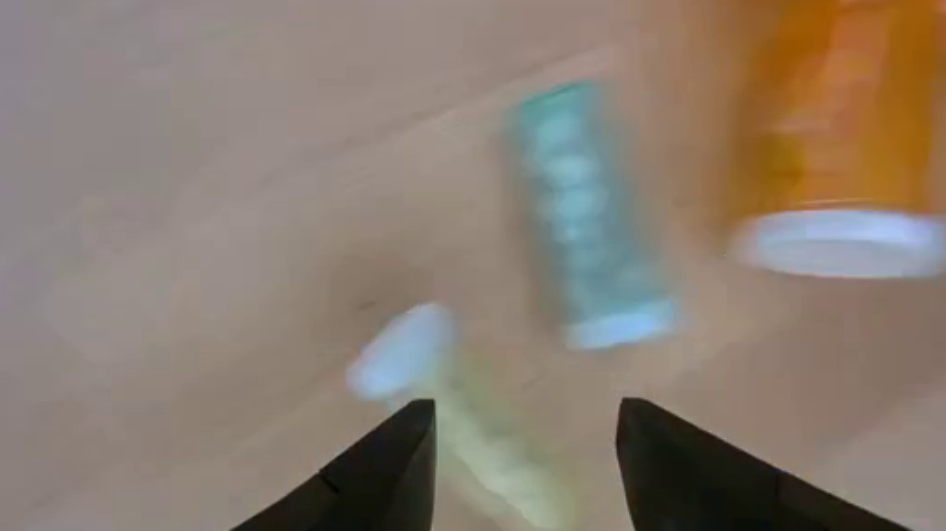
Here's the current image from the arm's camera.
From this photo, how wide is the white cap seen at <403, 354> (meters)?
0.016 m
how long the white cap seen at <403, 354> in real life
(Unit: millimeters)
32 mm
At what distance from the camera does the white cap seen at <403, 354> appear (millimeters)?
156 mm
